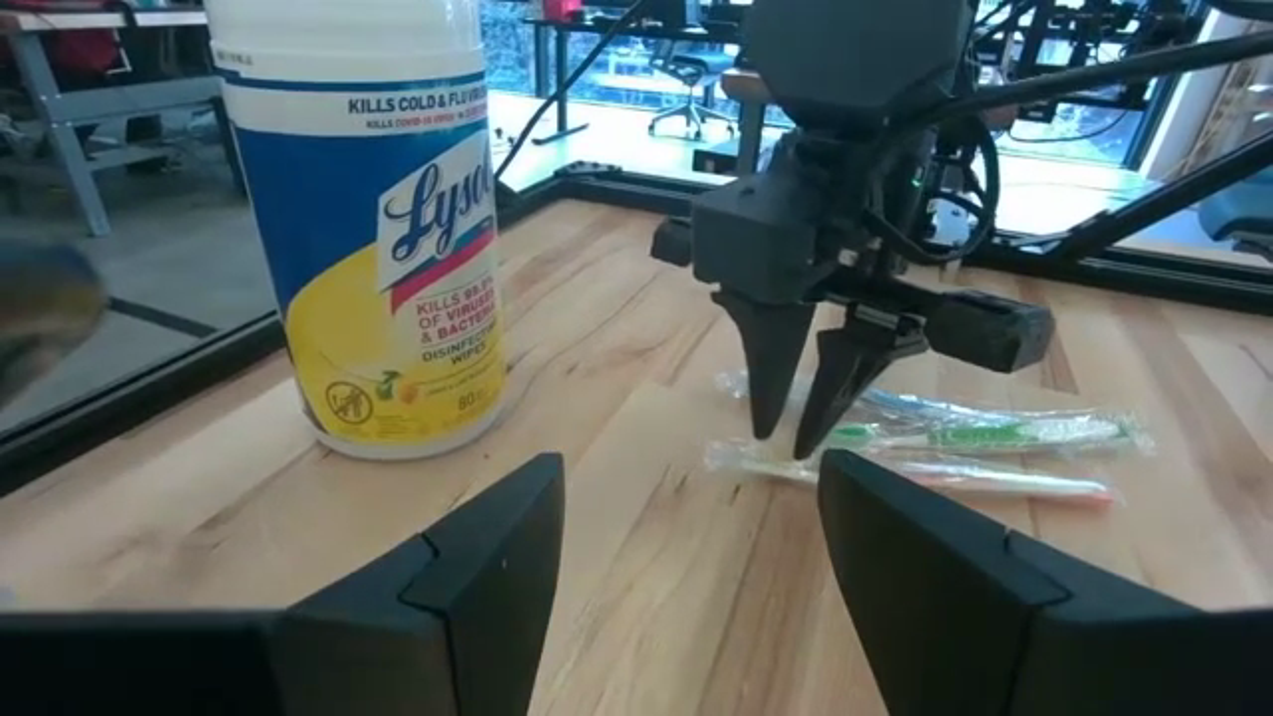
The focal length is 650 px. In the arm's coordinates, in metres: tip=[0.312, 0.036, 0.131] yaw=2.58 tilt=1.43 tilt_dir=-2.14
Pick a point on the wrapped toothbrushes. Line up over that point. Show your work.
Wrapped toothbrushes: pixel (977, 442)
Spot straight below the gripper: below the image
Gap right in the image: about 0.188 m
Gap up in the image: about 0.212 m
Image right, in the arm's axes = (cos(yaw), sin(yaw)) = (cos(2.58), sin(2.58)) = (-0.846, 0.533)
Image up, in the arm's axes = (-sin(yaw), cos(yaw)) = (-0.533, -0.846)
Move = gap right * image right + gap up * image up = 0.188 * (-0.846, 0.533) + 0.212 * (-0.533, -0.846) = (-0.272, -0.079) m
New position = tip + move = (0.312, 0.036) + (-0.272, -0.079) = (0.040, -0.043) m
Length of the move = sqrt((-0.272)^2 + (-0.079)^2) = 0.283 m
Lined up before moving (within 0.02 m)? 0.283 >= 0.02, so no
